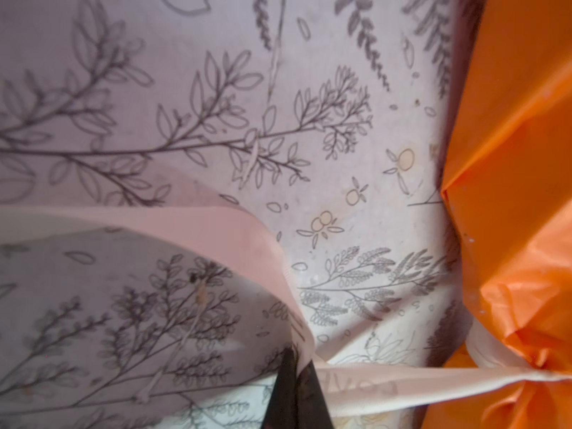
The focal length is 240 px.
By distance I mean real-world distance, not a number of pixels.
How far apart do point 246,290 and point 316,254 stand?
0.028 metres

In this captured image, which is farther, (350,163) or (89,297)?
(350,163)

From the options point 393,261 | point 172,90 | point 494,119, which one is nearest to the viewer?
point 172,90

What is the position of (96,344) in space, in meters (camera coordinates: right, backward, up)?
(-0.051, -0.066, -0.033)

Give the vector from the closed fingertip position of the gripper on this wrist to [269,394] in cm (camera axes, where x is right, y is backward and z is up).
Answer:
(-1.1, -0.5, -1.5)

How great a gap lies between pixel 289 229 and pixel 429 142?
0.222 ft

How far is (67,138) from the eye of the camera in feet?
0.177

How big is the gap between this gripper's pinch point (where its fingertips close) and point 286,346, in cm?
0.7

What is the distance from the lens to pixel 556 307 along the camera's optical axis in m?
0.090

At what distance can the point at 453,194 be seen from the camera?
9.9 centimetres

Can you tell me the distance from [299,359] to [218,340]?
29 mm

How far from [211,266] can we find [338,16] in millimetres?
77

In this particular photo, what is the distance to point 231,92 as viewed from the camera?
64mm

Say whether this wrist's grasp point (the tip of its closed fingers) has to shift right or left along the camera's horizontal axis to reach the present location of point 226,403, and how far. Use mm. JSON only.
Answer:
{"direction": "left", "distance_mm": 26}

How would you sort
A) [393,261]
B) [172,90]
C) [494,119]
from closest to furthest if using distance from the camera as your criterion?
[172,90]
[494,119]
[393,261]

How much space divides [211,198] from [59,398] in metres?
0.065

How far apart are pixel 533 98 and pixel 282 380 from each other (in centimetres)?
11.1

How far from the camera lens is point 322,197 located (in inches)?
3.26

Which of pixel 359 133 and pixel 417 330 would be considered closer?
pixel 359 133

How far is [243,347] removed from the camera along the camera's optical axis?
0.280 ft

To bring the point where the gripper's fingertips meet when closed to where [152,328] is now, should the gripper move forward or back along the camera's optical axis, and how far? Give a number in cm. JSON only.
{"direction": "back", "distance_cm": 2.1}

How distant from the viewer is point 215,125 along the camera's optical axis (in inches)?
2.53

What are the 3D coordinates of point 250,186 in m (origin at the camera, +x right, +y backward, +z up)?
(-0.010, -0.072, 0.007)

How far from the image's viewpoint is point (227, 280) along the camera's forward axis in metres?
0.076

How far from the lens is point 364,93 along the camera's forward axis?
0.259ft

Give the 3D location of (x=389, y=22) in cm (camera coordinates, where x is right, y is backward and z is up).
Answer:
(3.3, -7.6, 5.6)

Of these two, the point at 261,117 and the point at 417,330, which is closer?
the point at 261,117
